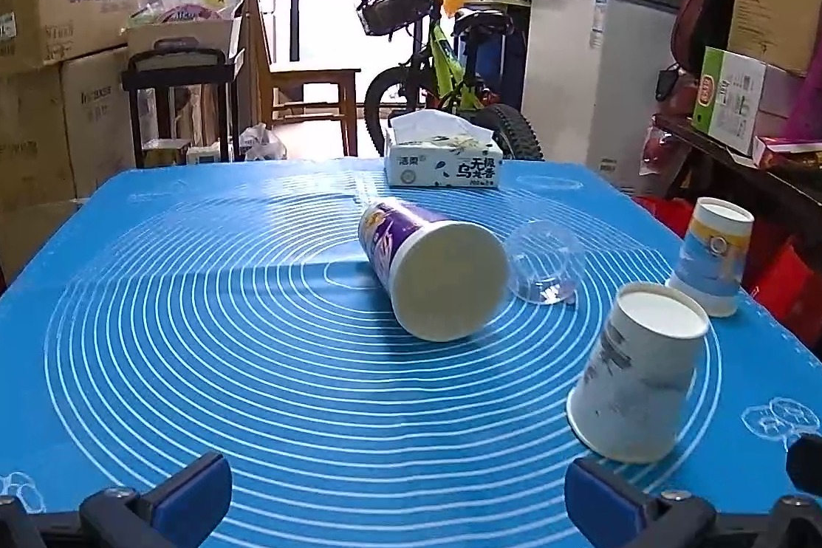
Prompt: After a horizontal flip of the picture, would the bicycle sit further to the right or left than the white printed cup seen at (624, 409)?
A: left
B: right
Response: B

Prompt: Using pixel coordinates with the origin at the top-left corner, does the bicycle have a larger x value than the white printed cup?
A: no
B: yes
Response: A

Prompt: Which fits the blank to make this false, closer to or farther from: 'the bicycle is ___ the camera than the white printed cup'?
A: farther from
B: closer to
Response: B

